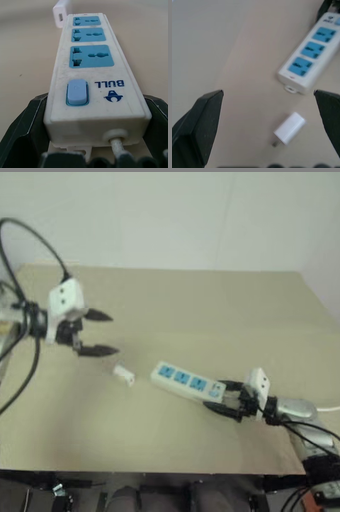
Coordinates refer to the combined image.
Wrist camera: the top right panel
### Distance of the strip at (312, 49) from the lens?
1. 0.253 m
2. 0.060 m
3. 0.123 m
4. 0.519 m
1

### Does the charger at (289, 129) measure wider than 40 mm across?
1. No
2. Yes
1

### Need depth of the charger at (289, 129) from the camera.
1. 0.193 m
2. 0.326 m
1

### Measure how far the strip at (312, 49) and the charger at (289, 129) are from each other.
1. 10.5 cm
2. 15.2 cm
2

